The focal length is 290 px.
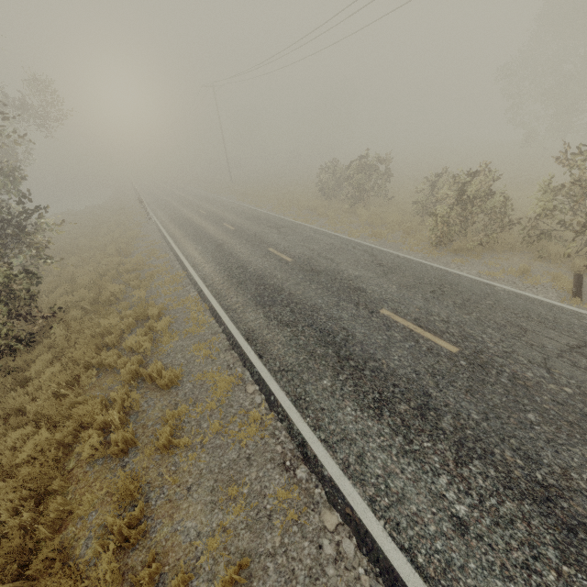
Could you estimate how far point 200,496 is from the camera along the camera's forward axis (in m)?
4.56

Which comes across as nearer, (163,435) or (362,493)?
(362,493)

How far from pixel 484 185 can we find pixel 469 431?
909cm

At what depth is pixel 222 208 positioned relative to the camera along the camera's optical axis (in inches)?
989

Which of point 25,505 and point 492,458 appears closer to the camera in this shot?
point 492,458

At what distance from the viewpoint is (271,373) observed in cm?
654

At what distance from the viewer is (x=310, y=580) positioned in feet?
11.6

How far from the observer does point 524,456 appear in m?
4.22

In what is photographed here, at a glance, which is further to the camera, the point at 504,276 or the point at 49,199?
the point at 49,199

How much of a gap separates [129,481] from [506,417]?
6076 millimetres

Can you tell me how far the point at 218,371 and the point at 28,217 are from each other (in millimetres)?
9931

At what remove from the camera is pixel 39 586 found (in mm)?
3623

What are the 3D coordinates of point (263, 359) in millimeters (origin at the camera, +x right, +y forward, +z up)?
(-713, 7020, -1568)

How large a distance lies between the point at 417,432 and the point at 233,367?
4229mm

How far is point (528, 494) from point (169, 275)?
13270 mm

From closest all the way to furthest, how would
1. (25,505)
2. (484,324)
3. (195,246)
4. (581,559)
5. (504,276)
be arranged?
(581,559) → (25,505) → (484,324) → (504,276) → (195,246)

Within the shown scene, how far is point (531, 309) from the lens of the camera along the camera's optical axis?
734 cm

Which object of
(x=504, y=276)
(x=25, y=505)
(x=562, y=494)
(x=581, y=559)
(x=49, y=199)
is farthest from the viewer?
(x=49, y=199)

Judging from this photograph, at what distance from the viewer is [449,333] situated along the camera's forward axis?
6.81 m

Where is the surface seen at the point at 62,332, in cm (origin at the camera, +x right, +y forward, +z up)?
(-711, 905, -120)

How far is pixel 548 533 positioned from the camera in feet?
11.3

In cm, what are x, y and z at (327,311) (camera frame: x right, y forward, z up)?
(98, 835, -51)

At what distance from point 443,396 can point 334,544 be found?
298 cm
